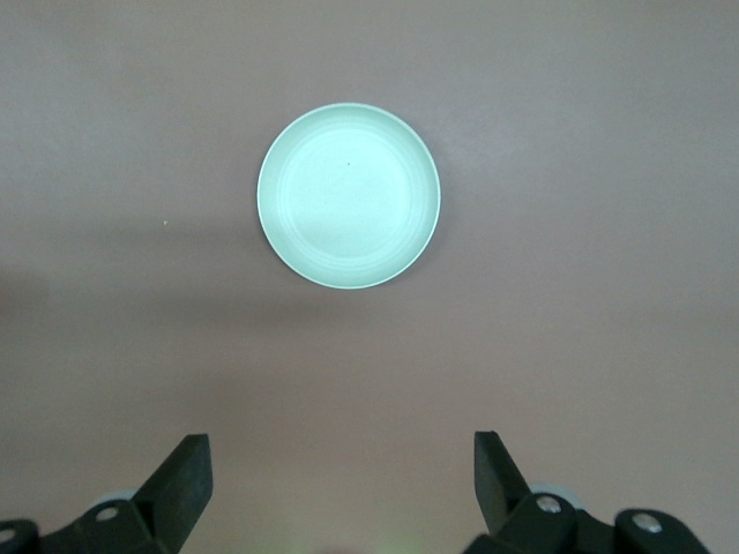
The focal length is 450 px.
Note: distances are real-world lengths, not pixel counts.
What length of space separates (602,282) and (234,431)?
0.55 metres

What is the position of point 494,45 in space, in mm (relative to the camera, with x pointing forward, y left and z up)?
(535, -148, 282)

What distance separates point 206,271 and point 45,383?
0.947 feet

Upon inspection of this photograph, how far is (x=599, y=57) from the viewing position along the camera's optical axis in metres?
0.54

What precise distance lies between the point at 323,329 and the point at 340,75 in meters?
0.33

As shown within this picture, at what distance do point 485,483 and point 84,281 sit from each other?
2.046ft

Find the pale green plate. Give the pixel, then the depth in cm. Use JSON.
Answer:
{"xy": [348, 194], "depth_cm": 56.8}

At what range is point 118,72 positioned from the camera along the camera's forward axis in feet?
1.77

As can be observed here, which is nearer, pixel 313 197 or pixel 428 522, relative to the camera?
pixel 313 197

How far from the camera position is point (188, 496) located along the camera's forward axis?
0.428 ft

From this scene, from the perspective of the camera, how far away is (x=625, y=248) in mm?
589

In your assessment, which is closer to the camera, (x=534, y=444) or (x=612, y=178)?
(x=612, y=178)

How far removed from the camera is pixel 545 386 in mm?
630

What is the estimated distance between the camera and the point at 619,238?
58.6 cm

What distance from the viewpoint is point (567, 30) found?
532mm

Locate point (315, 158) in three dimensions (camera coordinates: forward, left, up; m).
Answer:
(0.558, 0.071, 0.150)

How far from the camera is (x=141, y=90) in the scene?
54.3 centimetres

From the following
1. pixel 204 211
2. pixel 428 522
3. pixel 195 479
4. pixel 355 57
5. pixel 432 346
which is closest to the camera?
pixel 195 479
